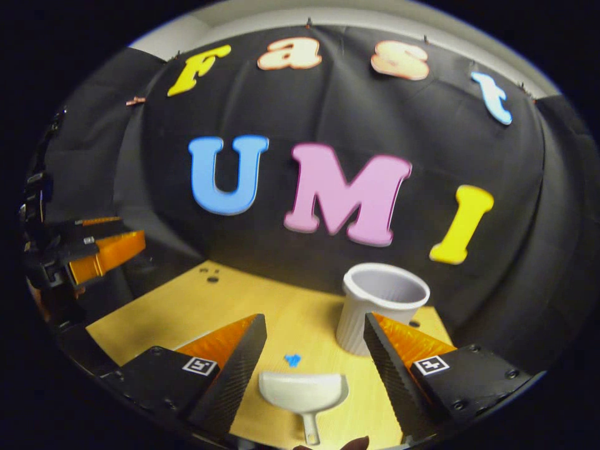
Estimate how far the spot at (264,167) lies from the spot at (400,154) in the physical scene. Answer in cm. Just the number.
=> 42.2
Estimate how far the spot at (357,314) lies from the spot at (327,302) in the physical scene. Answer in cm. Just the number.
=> 35.1
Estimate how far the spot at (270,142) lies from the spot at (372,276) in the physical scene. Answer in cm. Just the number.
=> 55.3
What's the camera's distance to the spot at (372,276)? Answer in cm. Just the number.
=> 50.7
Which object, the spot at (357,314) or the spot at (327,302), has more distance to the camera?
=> spot at (327,302)
